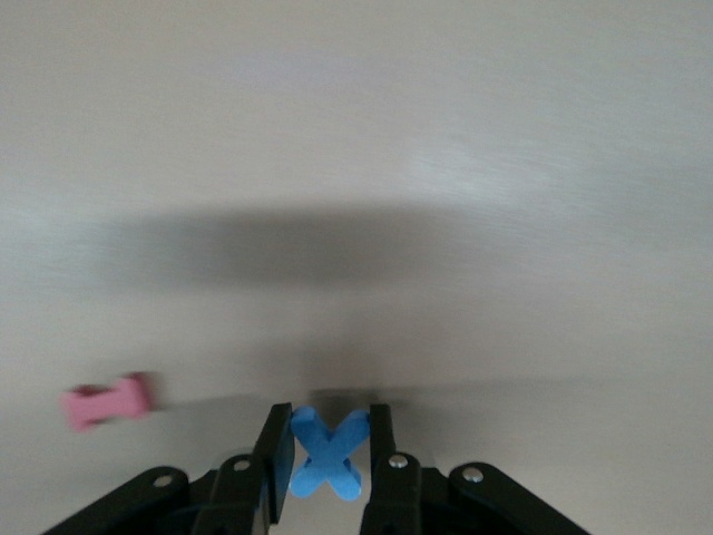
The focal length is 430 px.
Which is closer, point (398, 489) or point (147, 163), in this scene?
point (398, 489)

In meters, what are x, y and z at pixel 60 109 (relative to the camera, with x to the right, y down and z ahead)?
(-0.109, -0.058, 0.155)

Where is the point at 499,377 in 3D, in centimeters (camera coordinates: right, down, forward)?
(5.2, 4.0, 15.8)

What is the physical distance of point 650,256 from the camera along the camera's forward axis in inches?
5.88

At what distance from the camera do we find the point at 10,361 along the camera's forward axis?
0.17 metres

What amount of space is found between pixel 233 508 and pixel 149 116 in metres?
0.13

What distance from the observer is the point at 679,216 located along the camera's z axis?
5.78 inches

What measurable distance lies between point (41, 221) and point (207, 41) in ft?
0.30

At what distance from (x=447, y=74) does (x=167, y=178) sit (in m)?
0.11

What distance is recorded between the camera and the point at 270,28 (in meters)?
0.15

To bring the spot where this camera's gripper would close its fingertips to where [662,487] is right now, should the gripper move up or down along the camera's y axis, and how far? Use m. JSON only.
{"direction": "down", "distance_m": 0.022}

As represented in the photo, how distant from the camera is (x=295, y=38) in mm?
147

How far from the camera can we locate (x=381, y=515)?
89mm

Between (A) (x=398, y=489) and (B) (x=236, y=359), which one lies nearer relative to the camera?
(A) (x=398, y=489)

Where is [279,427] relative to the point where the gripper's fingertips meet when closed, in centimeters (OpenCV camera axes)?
(-1.5, -0.8, -2.3)

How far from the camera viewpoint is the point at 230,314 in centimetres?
16.2

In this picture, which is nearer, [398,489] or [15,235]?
[398,489]

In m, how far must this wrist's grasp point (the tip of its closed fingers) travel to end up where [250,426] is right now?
0.03

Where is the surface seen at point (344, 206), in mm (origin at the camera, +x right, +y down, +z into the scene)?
(-5, -22, 154)

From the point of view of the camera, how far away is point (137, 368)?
16.7 centimetres

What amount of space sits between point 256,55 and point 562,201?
4.62 inches

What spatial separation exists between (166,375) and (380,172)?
0.368ft

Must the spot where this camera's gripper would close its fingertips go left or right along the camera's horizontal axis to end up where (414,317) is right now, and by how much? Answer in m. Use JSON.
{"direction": "right", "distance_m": 0.031}

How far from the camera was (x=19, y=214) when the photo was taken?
0.16 m

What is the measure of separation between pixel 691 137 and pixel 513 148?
0.06 meters
